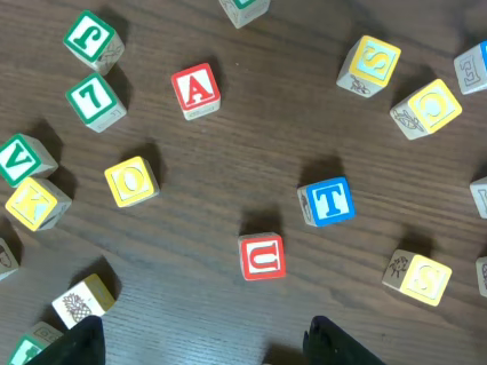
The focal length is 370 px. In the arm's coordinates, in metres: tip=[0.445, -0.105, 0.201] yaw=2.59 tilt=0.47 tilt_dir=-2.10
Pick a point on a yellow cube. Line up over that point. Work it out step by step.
Yellow cube: pixel (132, 181)
Going straight down, the gripper lands at: (202, 251)
Offset right in the image ≈ -0.052 m
Offset up in the image ≈ 0.055 m
Image right, in the arm's axes = (cos(yaw), sin(yaw)) = (cos(2.59), sin(2.59)) = (-0.852, 0.524)
Image up, in the arm's axes = (-sin(yaw), cos(yaw)) = (-0.524, -0.852)
Move = offset right * image right + offset up * image up = -0.052 * (-0.852, 0.524) + 0.055 * (-0.524, -0.852) = (0.015, -0.074) m
New position = tip + move = (0.445, -0.105) + (0.015, -0.074) = (0.460, -0.179) m
Distance to move = sqrt(0.015^2 + (-0.074)^2) = 0.076 m
Lined up already (within 0.02 m)? 0.076 >= 0.02, so no
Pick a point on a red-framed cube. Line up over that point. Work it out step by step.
Red-framed cube: pixel (194, 84)
Going straight down, the gripper lands at: (202, 251)
Offset right in the image ≈ -0.007 m
Offset up in the image ≈ 0.125 m
Image right, in the arm's axes = (cos(yaw), sin(yaw)) = (cos(2.59), sin(2.59)) = (-0.852, 0.524)
Image up, in the arm's axes = (-sin(yaw), cos(yaw)) = (-0.524, -0.852)
Move = offset right * image right + offset up * image up = -0.007 * (-0.852, 0.524) + 0.125 * (-0.524, -0.852) = (-0.060, -0.110) m
New position = tip + move = (0.445, -0.105) + (-0.060, -0.110) = (0.385, -0.215) m
Distance to move = sqrt((-0.060)^2 + (-0.110)^2) = 0.125 m
Lined up already (within 0.02 m)? 0.125 >= 0.02, so no
